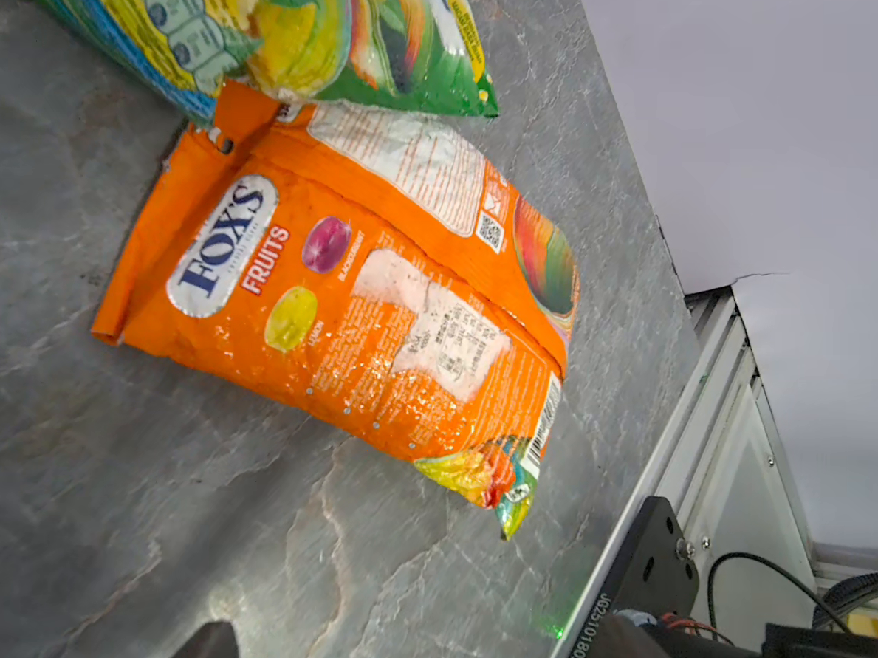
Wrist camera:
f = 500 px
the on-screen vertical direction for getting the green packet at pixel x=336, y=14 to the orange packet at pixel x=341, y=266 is down
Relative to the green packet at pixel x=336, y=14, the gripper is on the right.
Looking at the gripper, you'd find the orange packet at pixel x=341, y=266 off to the left in this shot.
